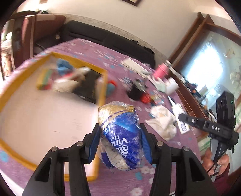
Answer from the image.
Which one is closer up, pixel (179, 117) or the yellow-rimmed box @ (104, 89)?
pixel (179, 117)
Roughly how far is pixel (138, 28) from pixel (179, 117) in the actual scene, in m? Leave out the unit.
1.830
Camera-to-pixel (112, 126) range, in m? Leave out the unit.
0.111
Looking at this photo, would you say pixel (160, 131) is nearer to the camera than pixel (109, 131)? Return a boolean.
false
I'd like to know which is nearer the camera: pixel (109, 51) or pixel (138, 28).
pixel (109, 51)
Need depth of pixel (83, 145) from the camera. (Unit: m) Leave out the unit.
0.074
